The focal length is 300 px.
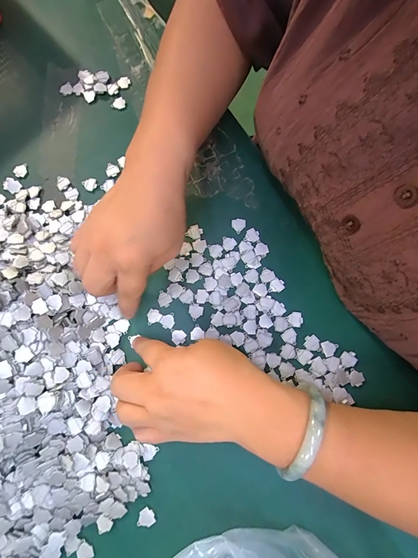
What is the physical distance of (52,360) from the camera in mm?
269

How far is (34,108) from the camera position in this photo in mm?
348

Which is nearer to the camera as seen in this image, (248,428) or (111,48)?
(248,428)

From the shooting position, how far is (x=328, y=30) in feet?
0.60

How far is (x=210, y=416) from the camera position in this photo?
0.690 feet

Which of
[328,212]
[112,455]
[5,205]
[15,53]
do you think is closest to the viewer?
[328,212]

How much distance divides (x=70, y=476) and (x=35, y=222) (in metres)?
0.24

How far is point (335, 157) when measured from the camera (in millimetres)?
206

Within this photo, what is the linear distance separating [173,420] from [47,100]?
37.3 centimetres

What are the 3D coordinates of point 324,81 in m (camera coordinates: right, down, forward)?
(0.074, -0.127, 0.194)

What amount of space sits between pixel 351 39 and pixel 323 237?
0.13 metres

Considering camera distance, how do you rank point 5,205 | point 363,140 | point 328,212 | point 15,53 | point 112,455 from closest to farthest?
point 363,140, point 328,212, point 112,455, point 5,205, point 15,53

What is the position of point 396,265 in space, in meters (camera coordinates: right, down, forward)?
(0.122, -0.009, 0.195)

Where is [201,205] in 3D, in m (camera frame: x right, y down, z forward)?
(-0.008, -0.078, 0.319)

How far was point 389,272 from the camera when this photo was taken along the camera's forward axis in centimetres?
20.2

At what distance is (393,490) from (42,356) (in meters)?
0.28

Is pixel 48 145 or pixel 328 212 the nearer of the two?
pixel 328 212

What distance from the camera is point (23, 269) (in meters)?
0.29

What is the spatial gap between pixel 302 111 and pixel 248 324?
18.2cm

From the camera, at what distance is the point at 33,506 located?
0.25 meters

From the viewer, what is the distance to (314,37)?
0.19m

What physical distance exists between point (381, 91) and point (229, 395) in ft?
0.69
